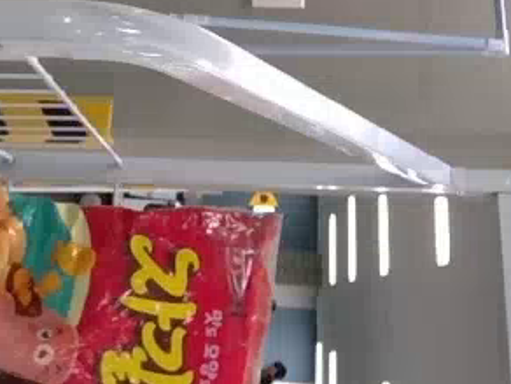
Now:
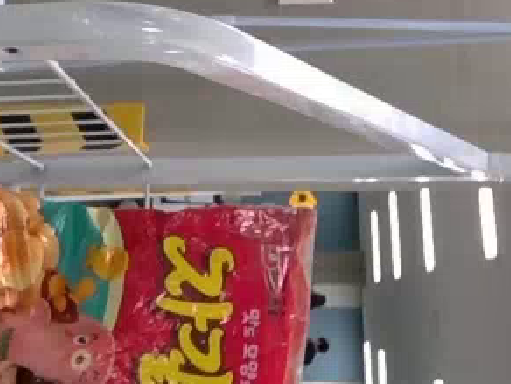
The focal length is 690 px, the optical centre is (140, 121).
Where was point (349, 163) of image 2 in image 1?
[314, 171]
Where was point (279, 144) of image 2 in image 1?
[244, 146]
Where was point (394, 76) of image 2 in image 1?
[360, 84]
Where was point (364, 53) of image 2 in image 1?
[333, 60]
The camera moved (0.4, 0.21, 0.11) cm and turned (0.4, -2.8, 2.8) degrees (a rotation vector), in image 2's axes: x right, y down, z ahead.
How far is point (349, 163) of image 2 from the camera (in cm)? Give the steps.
Match in image 1: (314, 171)
Lens distortion: small
Without the rotation = (314, 171) rotated by (-0.4, 2.8, -2.8) degrees = (353, 167)
Parallax in x = 353 - 349 = 4 px, too small to triangulate
Depth ≈ 43.4 cm
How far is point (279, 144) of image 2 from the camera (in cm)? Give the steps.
Match in image 1: (244, 146)
Lens distortion: small
Without the rotation = (244, 146) rotated by (-0.4, 2.8, -2.8) degrees = (280, 145)
Parallax in x = 280 - 279 = 1 px, too small to triangulate
Depth ≈ 148.0 cm
